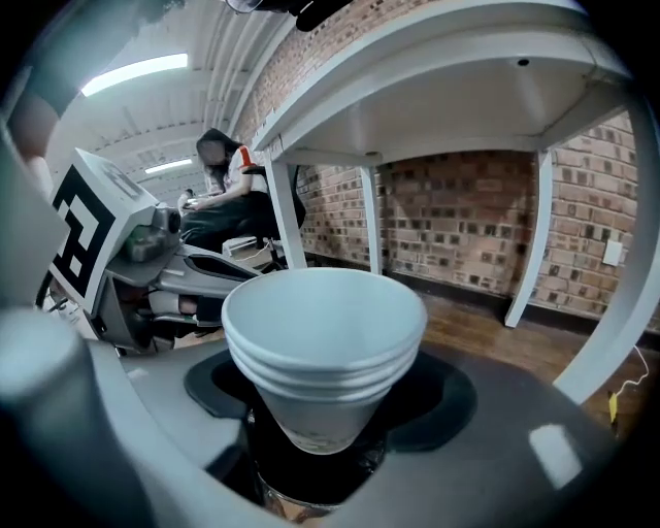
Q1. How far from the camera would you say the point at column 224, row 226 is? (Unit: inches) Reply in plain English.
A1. The distance between the lens and the point at column 224, row 226 is 27.6 inches.

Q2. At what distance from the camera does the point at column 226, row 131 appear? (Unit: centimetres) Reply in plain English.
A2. The depth of the point at column 226, row 131 is 242.8 centimetres.

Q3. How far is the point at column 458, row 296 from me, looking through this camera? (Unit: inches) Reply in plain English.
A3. Relative to the camera, the point at column 458, row 296 sits at a depth of 23.1 inches.

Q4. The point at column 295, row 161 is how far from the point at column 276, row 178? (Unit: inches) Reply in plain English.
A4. The estimated distance from the point at column 295, row 161 to the point at column 276, row 178 is 4.0 inches.

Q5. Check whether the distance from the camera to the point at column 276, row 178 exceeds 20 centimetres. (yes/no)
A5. yes

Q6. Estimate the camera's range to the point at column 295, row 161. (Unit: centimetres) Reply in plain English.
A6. From the lens, the point at column 295, row 161 is about 44.0 centimetres away.

